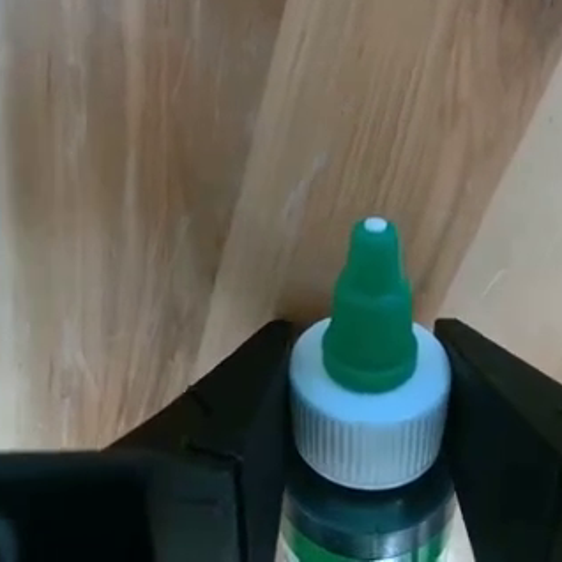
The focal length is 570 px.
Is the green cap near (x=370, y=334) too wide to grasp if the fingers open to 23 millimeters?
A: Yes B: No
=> B: No
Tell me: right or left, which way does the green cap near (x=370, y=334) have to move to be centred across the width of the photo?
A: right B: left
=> B: left
